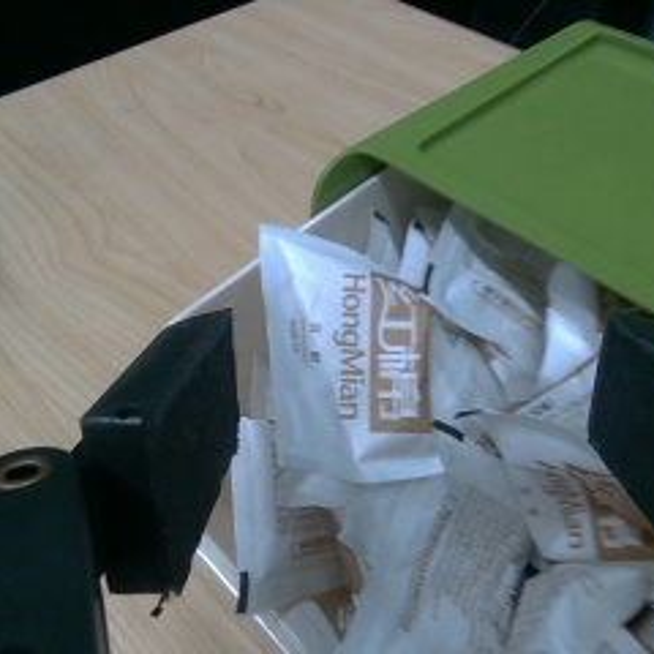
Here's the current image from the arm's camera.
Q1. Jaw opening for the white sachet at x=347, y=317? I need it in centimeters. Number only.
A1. 4.0

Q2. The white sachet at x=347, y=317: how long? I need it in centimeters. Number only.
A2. 6.1

